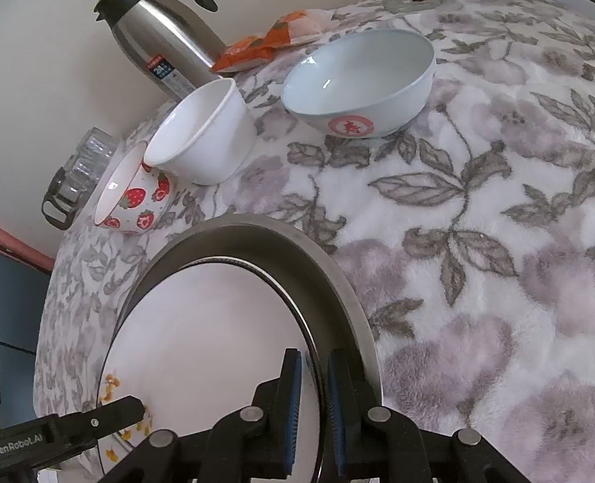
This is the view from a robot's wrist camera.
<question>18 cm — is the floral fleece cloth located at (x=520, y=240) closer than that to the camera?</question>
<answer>Yes.</answer>
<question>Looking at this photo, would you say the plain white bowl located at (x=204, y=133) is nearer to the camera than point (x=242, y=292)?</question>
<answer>No.</answer>
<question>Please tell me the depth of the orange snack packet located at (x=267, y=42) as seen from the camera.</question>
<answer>34.8 cm.</answer>
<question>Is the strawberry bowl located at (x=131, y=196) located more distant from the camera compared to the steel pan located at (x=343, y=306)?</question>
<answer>Yes.</answer>
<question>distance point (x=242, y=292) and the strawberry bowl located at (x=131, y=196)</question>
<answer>19.6 cm.</answer>
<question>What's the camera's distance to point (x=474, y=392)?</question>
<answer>10.6 cm.</answer>
